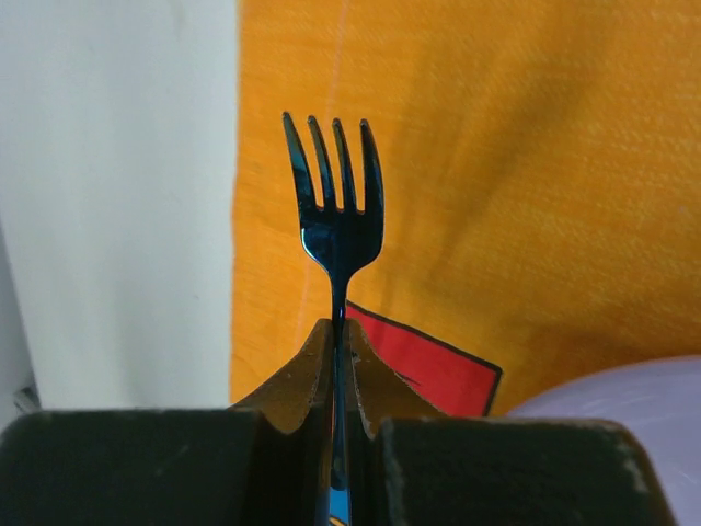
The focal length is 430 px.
true distance the spot at pixel [621, 75] to the spot at pixel [374, 210] - 7.2 centimeters.
depth of the spot at pixel [374, 210] - 12.0 centimeters.
closer one (the spot at pixel [621, 75], the spot at pixel [477, 107]) - The spot at pixel [621, 75].
estimated 3D distance, the spot at pixel [128, 274] to the spot at pixel [241, 198] - 13.4 centimeters.
farther from lens, the spot at pixel [33, 302] or the spot at pixel [599, 132] - The spot at pixel [33, 302].
the spot at pixel [33, 302]–the spot at pixel [477, 107] distance - 44.8 centimeters.
foreground pick, the spot at pixel [128, 274] vs the spot at pixel [241, 198] - The spot at pixel [241, 198].
